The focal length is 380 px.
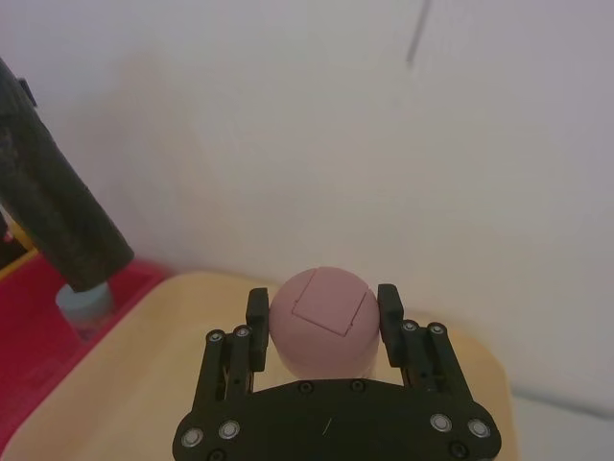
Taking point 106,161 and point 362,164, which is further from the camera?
point 106,161

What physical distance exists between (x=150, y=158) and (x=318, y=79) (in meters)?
0.211

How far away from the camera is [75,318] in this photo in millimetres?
379

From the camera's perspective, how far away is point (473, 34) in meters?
0.229

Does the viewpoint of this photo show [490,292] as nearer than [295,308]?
No

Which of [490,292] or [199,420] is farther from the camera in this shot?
[490,292]

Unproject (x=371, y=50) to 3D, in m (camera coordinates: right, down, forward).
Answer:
(0.043, -0.123, 0.256)

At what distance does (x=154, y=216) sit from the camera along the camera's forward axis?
1.458 feet

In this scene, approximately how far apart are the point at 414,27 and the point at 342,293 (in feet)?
0.591

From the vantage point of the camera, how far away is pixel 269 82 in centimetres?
29.6

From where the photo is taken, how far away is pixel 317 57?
0.890ft

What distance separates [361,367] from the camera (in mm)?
162

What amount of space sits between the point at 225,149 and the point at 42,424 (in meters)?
0.268

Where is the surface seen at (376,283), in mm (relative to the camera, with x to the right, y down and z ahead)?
(68, 53, 378)

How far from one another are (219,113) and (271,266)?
0.173 m

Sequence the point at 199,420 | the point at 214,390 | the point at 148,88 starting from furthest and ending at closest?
the point at 148,88, the point at 214,390, the point at 199,420

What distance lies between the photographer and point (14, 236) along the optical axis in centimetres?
46.4

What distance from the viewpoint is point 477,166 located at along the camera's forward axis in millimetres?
274

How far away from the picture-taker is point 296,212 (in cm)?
36.4

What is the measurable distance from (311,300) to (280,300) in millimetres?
14

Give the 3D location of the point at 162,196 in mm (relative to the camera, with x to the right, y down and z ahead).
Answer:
(-163, -38, 420)

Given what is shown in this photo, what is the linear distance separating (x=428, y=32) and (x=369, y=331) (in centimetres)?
19.2

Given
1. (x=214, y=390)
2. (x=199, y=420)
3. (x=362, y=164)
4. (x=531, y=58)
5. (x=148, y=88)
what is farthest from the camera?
(x=148, y=88)
